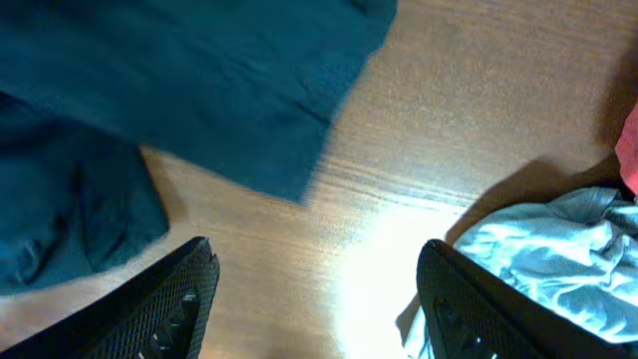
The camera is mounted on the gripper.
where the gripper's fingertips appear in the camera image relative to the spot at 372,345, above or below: above
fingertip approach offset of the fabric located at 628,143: 20.0 cm
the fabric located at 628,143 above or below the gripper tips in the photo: above
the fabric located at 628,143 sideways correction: right: 27.4 cm
